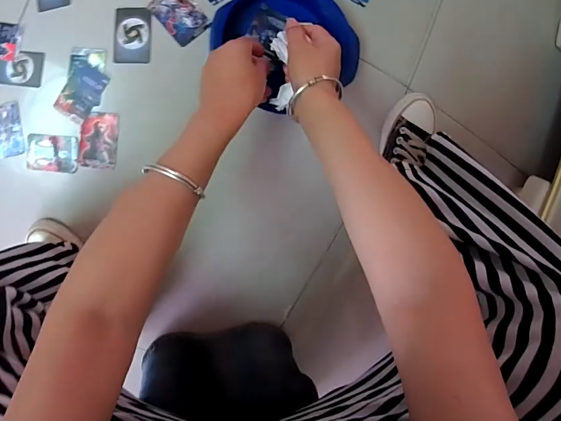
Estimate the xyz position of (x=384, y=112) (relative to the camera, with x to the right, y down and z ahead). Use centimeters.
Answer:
(17.2, -15.3, 65.0)

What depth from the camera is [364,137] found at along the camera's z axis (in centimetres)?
37.4

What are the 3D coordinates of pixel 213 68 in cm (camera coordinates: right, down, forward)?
(-6.3, -14.1, 39.3)

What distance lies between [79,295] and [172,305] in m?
0.39

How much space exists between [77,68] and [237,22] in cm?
24.5

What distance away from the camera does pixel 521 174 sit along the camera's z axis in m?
0.72

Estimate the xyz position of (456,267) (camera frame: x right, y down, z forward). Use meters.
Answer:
(0.131, 0.041, 0.284)

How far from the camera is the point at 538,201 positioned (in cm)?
62.9

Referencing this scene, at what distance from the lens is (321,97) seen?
0.40m

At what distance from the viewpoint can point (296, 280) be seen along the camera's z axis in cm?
69.5

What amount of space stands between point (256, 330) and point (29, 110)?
510 millimetres

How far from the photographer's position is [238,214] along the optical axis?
0.63 m

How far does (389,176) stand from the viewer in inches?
13.52

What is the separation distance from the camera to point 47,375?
0.21 metres

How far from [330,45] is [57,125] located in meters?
0.41

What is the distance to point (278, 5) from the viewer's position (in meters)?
0.57
